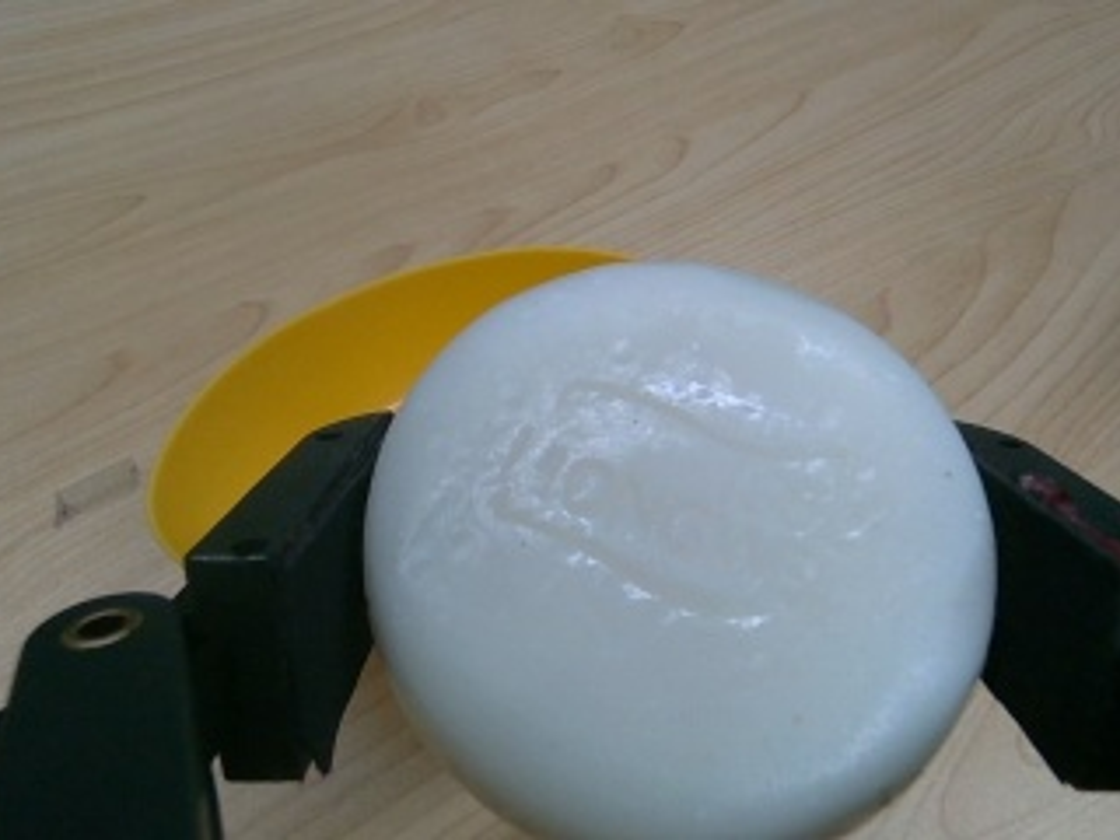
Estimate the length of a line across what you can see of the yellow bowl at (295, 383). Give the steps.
Actual size ~ 9.6 cm
Edge pixels: (147, 498), (515, 248)
Size in pixels = sqrt((515 - 147)**2 + (498 - 248)**2) = 445 px
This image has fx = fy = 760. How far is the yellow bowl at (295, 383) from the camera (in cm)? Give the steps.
Depth = focal length * actual size / size in pixels = 760 * 9.6 / 445 = 16.4 cm
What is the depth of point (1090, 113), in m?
0.328
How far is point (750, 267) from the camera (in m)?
0.263
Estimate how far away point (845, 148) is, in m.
0.300
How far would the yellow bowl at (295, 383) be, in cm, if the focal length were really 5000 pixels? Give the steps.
Depth = focal length * actual size / size in pixels = 5000 * 9.6 / 445 = 107.9 cm
